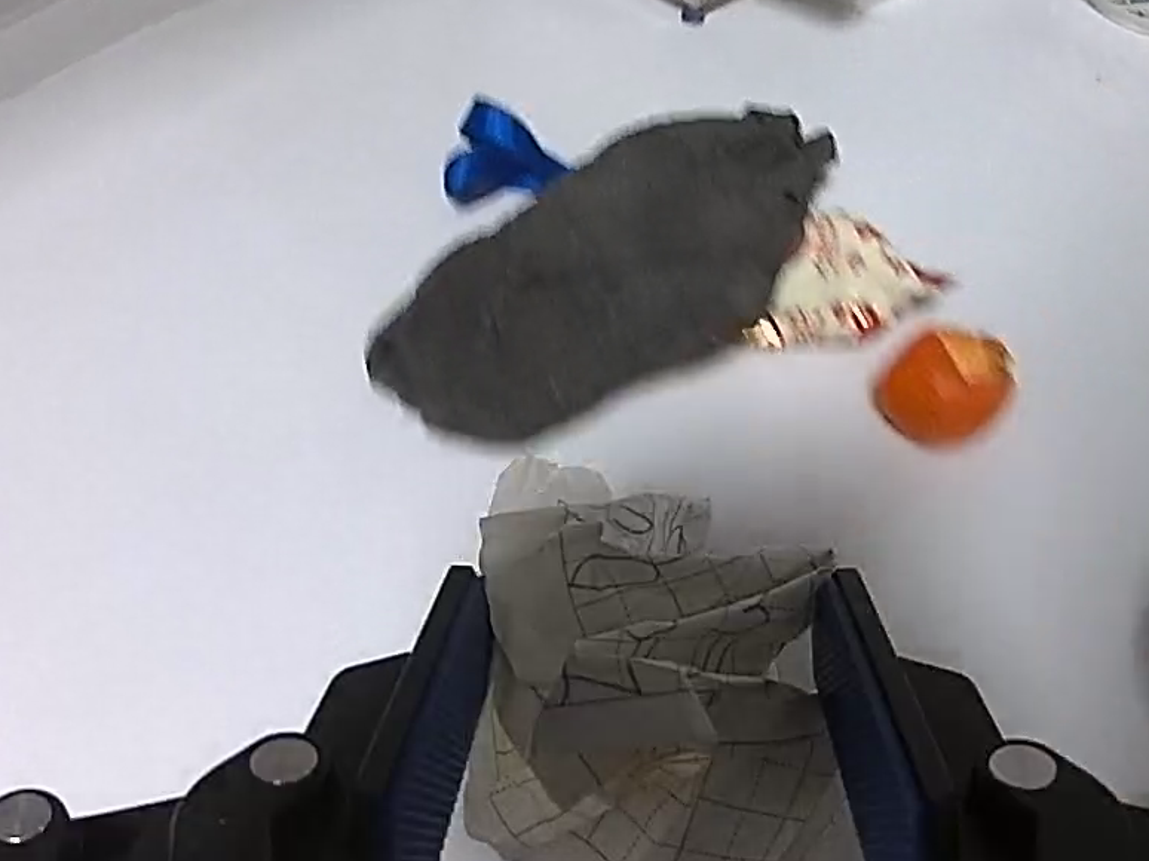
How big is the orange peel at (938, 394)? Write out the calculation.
Actual size ≈ 4.3 cm
Edges: (903, 438), (987, 335)
Size in pixels = √((987 - 903)² + (438 - 335)²) = 133 px
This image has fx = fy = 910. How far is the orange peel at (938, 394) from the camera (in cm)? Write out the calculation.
Depth = focal length · actual size / size in pixels = 910 · 4.3 / 133 = 29.4 cm
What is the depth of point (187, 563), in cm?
24.3
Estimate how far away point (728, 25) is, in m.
0.460
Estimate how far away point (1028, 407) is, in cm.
30.7
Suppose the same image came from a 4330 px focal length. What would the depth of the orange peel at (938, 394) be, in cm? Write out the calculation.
Depth = focal length · actual size / size in pixels = 4330 · 4.3 / 133 = 140.0 cm
